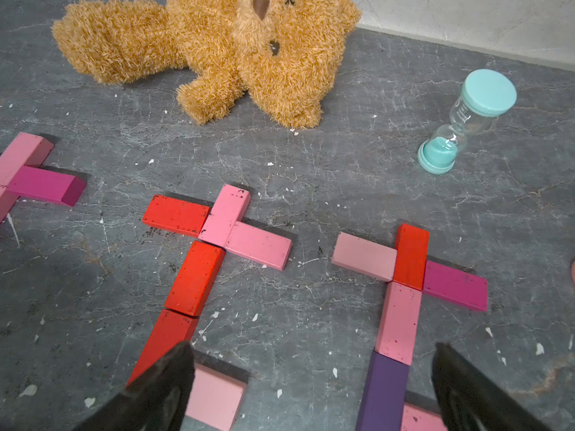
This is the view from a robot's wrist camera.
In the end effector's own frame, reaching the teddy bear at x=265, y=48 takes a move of 5.3 cm left, 12.0 cm up and 22.1 cm forward.
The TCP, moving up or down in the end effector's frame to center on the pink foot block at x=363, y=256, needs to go 5.1 cm down.
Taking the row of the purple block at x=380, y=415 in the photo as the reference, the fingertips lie above it.
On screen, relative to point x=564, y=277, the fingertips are lower.
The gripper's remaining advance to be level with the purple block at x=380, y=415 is 4.4 cm.
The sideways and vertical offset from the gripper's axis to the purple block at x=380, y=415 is 5.0 cm right and 13.1 cm down.
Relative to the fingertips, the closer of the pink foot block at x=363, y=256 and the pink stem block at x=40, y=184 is the pink foot block.
